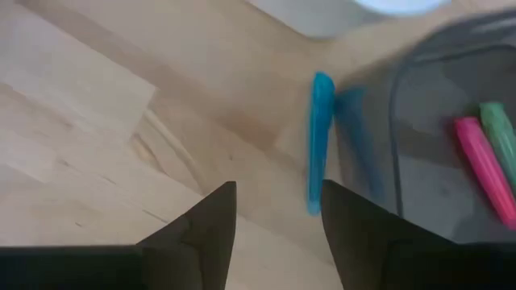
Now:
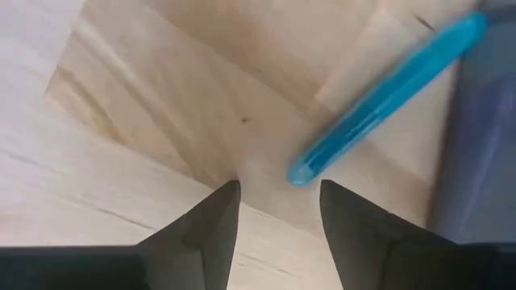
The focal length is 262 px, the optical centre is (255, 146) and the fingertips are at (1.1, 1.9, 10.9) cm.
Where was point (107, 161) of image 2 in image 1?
[153, 182]
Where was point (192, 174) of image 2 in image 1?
[200, 191]
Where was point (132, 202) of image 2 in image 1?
[164, 207]
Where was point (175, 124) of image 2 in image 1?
[192, 162]
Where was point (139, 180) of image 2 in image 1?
[170, 193]
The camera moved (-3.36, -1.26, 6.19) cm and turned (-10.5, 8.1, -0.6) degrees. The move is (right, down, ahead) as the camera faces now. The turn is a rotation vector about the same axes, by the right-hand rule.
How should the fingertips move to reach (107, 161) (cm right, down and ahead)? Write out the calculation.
Same point in image 1: (153, 182)
Lens distortion: small
Without the rotation = (153, 182) rotated by (10.5, -8.1, 0.6) degrees = (108, 133)
Shift in y = 133 - 161 = -28 px
Pixels from centre = 133 - 146 = -13 px
Depth = (focal length × move down - pixels from centre × move ahead) / shift = (262 × (-1.26) - (-13) × 6.19) / (-28) = (-330.12 - (-80.47)) / (-28) = -249.65 / (-28) = 8.9 cm
Right of the camera = (x - centre x) × depth / focal length = (107 - 255) × 8.9 / 262 = -5.0 cm
Down from the camera = (y - centre y) × depth / focal length = (161 - 146) × 8.9 / 262 = 0.5 cm
From the fingertips = (right, down, depth) - fingertips = (-5.0, 0.5, 8.9) - (1.1, 1.9, 10.9) = (-6.1, -1.4, -2.0) cm
If I closed now, would that point be between the fingertips? no
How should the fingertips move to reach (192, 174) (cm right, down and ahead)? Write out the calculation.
Same point in image 1: (200, 191)
Lens distortion: small
Without the rotation = (200, 191) rotated by (10.5, -8.1, 0.6) degrees = (161, 143)
Shift in x = 161 - 192 = -31 px
Pixels from centre = 161 - 255 = -94 px
Depth = (focal length × move right - pixels from centre × move ahead) / shift = (262 × (-3.36) - (-94) × 6.19) / (-31) = (-880.32 - (-581.86)) / (-31) = -298.46 / (-31) = 9.6 cm
Right of the camera = (x - centre x) × depth / focal length = (192 - 255) × 9.6 / 262 = -2.3 cm
Down from the camera = (y - centre y) × depth / focal length = (174 - 146) × 9.6 / 262 = 1.0 cm
From the fingertips = (right, down, depth) - fingertips = (-2.3, 1.0, 9.6) - (1.1, 1.9, 10.9) = (-3.4, -0.9, -1.3) cm
If I closed now, would that point be between the fingertips? maybe
